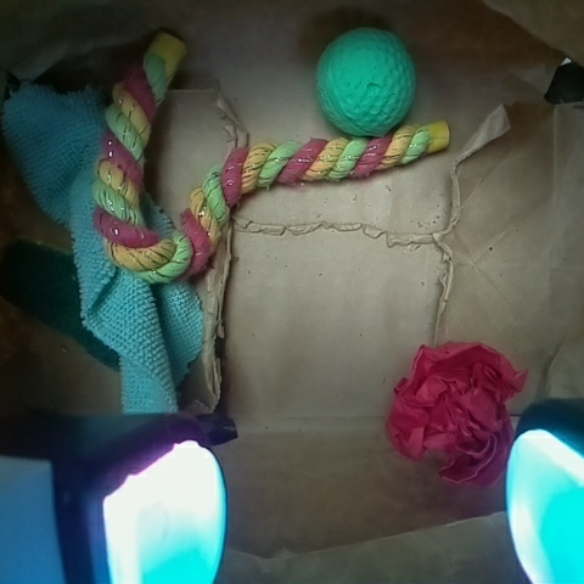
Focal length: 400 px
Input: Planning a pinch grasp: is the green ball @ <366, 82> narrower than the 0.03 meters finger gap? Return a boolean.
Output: false
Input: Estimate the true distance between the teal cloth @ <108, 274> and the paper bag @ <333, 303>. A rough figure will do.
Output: 0.10 meters
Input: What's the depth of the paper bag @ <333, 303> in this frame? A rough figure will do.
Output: 0.20 meters
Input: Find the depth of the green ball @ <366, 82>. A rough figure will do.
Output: 0.16 meters
